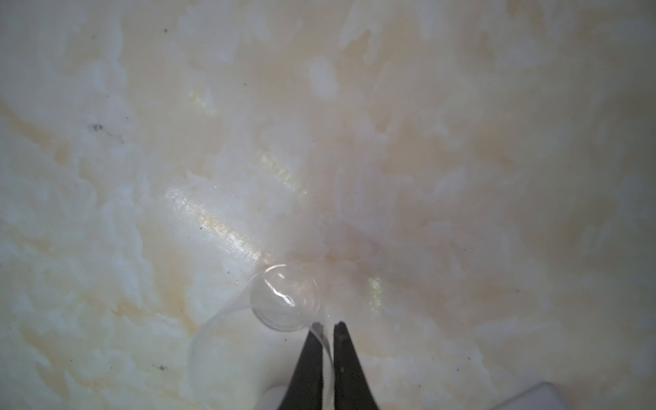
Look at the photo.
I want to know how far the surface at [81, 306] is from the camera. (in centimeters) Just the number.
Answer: 13.1
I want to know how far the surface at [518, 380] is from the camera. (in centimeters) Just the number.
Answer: 13.5
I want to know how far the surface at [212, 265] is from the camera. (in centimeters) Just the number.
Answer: 12.4
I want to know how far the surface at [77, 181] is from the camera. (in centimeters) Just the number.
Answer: 11.7
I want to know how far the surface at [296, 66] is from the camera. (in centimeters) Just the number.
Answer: 10.4
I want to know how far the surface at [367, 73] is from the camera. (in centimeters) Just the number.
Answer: 10.4
